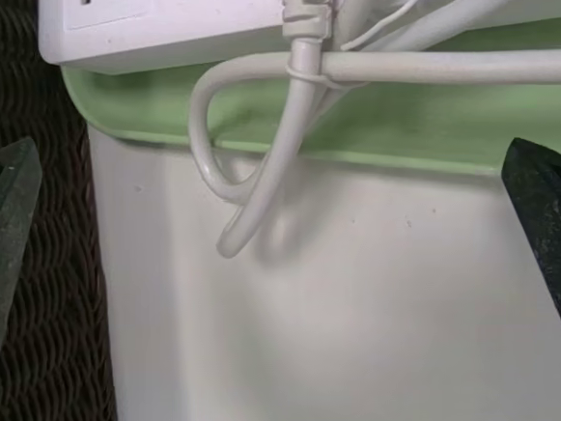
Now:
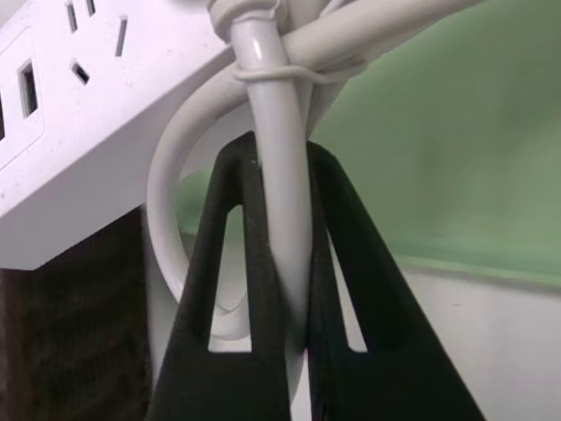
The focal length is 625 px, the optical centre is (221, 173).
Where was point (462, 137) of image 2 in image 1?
hidden
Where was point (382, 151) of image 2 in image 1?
hidden
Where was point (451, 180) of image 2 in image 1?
hidden
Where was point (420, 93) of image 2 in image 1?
out of view
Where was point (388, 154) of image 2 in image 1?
hidden
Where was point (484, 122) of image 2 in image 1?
out of view
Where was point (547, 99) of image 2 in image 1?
out of view
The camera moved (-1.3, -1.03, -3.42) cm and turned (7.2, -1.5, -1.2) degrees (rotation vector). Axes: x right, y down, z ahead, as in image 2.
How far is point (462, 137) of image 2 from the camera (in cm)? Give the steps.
In image 1: hidden, so can't triangulate
Depth ≈ 20.2 cm
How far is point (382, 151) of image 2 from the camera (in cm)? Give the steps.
In image 1: hidden, so can't triangulate
Depth ≈ 22.1 cm
